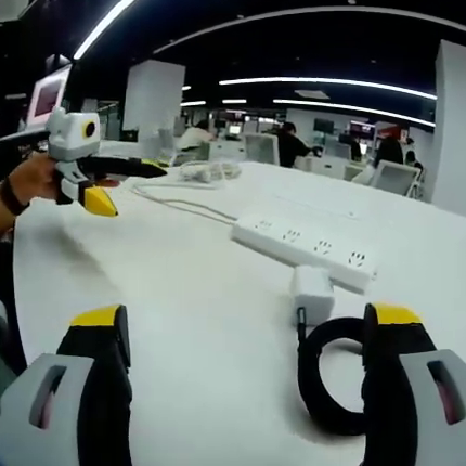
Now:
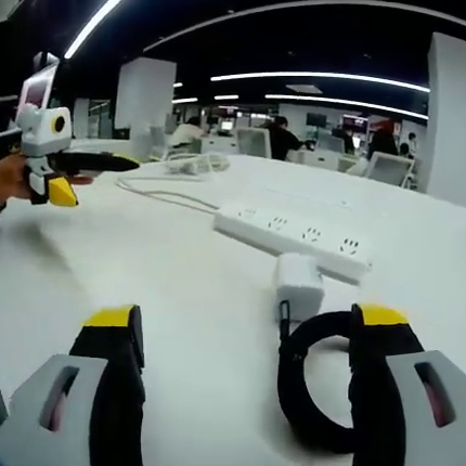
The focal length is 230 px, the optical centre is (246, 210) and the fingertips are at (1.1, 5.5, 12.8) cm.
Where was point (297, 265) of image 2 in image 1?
[312, 276]
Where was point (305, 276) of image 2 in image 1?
[319, 286]
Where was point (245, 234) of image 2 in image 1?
[262, 246]
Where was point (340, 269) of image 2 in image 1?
[348, 279]
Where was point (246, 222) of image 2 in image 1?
[263, 234]
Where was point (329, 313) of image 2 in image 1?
[339, 319]
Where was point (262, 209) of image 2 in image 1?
[276, 221]
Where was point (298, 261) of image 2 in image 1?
[312, 272]
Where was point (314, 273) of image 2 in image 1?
[327, 283]
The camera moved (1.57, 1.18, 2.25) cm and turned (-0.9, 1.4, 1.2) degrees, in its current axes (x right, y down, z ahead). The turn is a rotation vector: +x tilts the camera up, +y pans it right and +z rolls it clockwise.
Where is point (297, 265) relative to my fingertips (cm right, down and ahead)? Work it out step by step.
In image 1: (312, 276)
Lens distortion: too large to triangulate
Estimated depth ≈ 16.6 cm
Right of the camera ≈ 3.8 cm
Down from the camera ≈ 4.2 cm
From the fingertips = (right, down, depth) - fingertips = (3.8, 4.2, 16.6) - (1.1, 5.5, 12.8) = (2.7, -1.3, 3.8) cm
Between the fingers? no
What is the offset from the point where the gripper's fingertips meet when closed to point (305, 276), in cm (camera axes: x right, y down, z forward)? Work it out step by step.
In image 1: (319, 286)
Lens distortion: small
Corrected for the turn = (319, 286) rotated by (0.9, -1.4, -1.2) degrees = (314, 280)
Shift in x = 314 - 305 = 9 px, too small to triangulate
Estimated depth ≈ 15.3 cm
Right of the camera ≈ 4.1 cm
Down from the camera ≈ 4.7 cm
From the fingertips = (right, down, depth) - fingertips = (4.1, 4.7, 15.3) - (1.1, 5.5, 12.8) = (3.0, -0.8, 2.5) cm
Between the fingers? no
